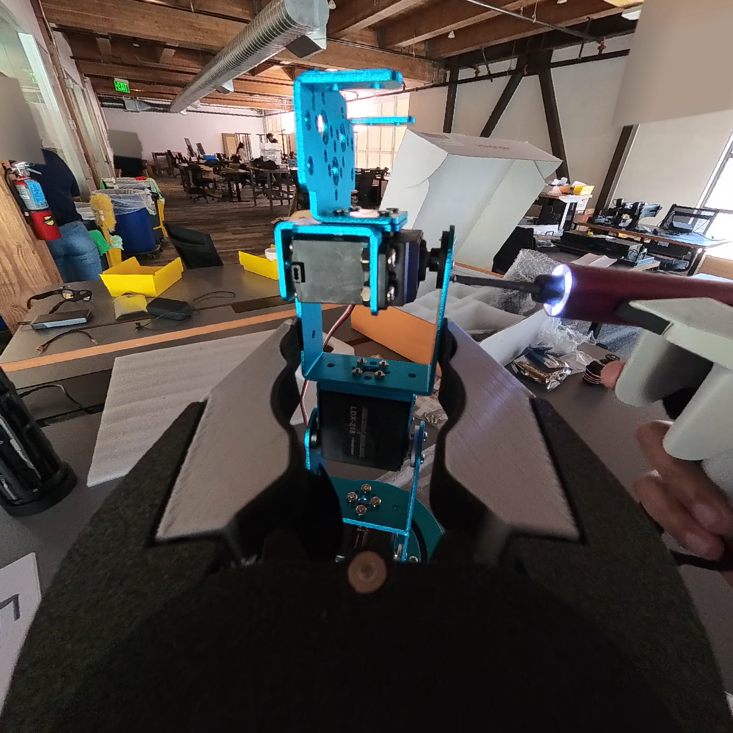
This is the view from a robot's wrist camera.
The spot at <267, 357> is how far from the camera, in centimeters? The distance between the lens and the spot at <267, 357> is 10.8 centimetres.
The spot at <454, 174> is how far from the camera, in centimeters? The distance between the lens and the spot at <454, 174> is 56.1 centimetres.
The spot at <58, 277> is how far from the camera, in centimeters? The distance between the lens and the spot at <58, 277> is 217.2 centimetres.
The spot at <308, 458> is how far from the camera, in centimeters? The distance between the lens and the spot at <308, 458> is 16.6 centimetres.
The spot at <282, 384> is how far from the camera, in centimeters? The distance between the lens and the spot at <282, 384> is 9.8 centimetres.
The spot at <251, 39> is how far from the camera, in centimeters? The distance between the lens and the spot at <251, 39> is 431.5 centimetres.
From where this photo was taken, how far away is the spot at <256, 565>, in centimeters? The estimated depth of the spot at <256, 565> from the camera is 5.4 centimetres.
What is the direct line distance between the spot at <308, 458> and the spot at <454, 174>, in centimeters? In the real scene, the spot at <308, 458> and the spot at <454, 174> are separated by 57.3 centimetres, point to point.
